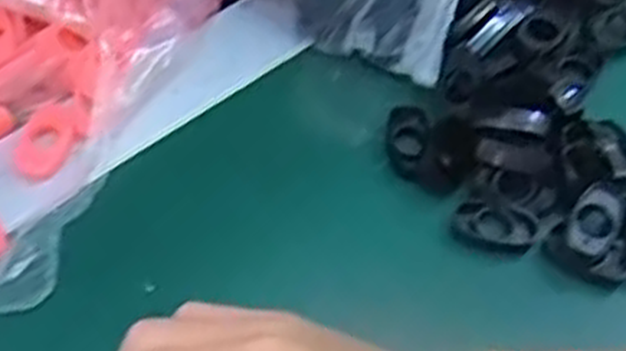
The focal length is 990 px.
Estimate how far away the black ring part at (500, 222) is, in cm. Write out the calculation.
Edges: (451, 216), (539, 236)
Physical span: about 3.5 cm
Span in the image = sqrt((539 - 451)^2 + (236 - 216)^2) = 90 px
Depth = focal length * physical span / span in the image = 990 * 3.5 / 90 = 38.5 cm
